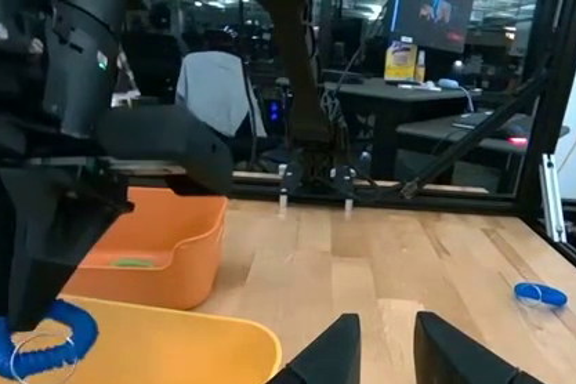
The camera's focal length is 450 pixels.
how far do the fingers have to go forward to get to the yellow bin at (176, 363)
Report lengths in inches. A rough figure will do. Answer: I'd say 6 inches.
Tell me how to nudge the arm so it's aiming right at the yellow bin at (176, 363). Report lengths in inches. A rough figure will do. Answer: Translate 5 inches left and 4 inches down.
